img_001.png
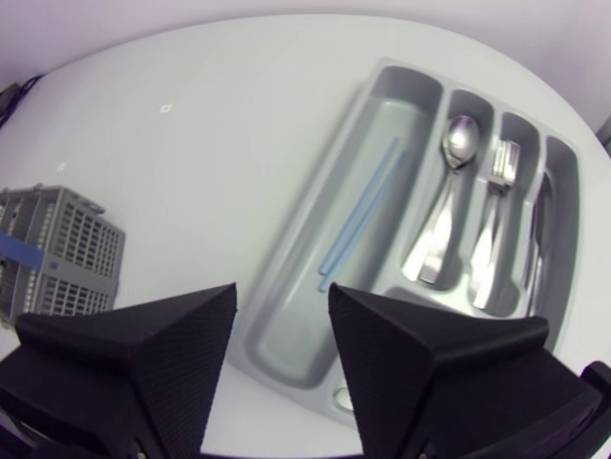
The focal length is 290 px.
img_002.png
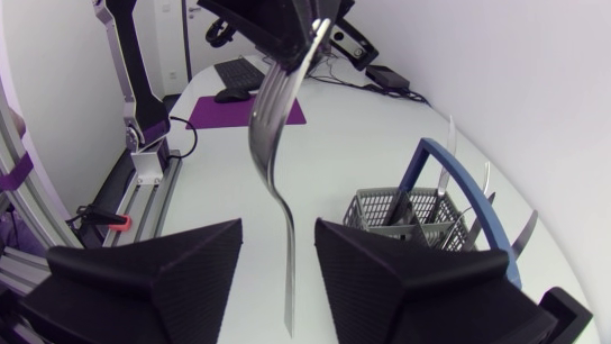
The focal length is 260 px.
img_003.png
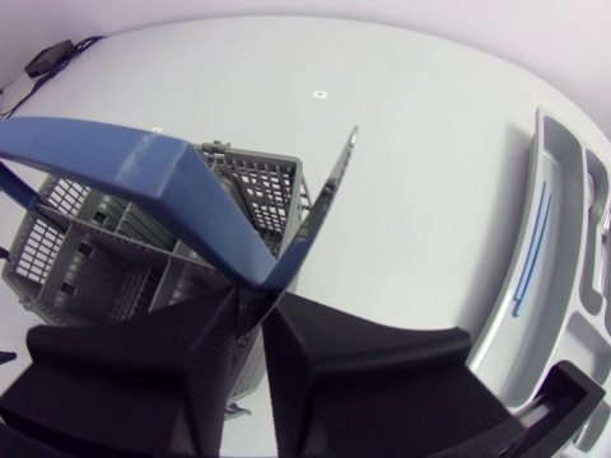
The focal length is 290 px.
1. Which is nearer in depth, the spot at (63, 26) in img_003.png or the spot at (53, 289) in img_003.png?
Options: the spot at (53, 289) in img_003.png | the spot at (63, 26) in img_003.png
the spot at (53, 289) in img_003.png
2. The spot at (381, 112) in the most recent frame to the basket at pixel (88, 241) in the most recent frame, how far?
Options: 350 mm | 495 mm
350 mm
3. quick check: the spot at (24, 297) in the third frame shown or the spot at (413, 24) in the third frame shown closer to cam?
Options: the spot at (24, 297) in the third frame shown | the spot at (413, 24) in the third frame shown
the spot at (24, 297) in the third frame shown
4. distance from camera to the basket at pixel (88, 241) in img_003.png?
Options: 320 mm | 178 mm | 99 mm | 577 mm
178 mm
